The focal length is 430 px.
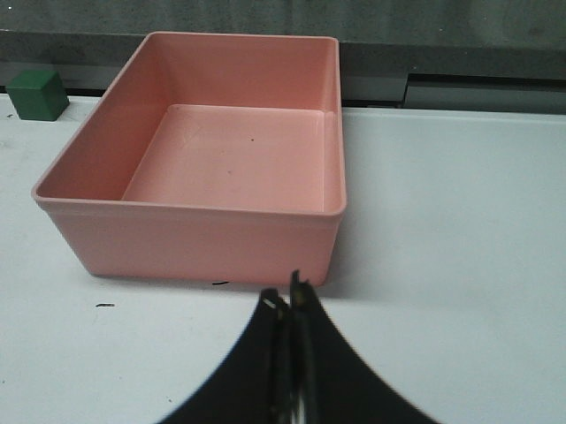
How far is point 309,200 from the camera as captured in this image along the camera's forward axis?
0.476 meters

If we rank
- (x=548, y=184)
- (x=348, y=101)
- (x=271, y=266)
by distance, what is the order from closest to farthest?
(x=271, y=266), (x=548, y=184), (x=348, y=101)

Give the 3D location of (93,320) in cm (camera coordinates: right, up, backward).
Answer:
(-15.7, -9.9, -36.8)

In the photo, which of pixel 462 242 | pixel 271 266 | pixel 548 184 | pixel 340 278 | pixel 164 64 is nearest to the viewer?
pixel 271 266

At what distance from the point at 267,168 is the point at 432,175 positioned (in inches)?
7.59

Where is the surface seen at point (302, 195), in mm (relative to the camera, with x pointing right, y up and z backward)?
(24, 7, -482)

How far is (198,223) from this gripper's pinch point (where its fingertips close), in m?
0.228

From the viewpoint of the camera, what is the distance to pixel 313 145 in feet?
1.804

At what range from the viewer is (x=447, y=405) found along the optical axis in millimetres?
319

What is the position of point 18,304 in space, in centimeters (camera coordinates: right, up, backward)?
(-22.6, -8.9, -37.9)

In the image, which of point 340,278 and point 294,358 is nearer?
point 294,358

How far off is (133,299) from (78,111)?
337 mm

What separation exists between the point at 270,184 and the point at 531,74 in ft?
1.223

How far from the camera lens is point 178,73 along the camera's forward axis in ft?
1.919

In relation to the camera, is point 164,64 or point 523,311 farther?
point 164,64

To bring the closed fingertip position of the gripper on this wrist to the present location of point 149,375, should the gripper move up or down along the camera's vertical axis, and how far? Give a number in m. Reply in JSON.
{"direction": "down", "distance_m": 0.101}

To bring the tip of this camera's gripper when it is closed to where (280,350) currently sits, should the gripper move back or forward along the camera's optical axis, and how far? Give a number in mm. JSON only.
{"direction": "back", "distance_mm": 30}

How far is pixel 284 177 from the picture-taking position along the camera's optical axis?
504mm

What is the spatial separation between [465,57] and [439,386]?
413mm

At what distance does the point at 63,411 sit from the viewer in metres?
0.315

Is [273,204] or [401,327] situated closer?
[401,327]

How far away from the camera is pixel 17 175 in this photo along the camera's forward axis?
0.504m

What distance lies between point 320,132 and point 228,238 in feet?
0.886

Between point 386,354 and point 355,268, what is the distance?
0.086 meters

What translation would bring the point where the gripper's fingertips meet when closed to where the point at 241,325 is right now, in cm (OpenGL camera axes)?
(-3.5, -7.2, -24.9)

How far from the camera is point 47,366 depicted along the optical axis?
339 millimetres

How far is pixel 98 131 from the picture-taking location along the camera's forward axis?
0.423m
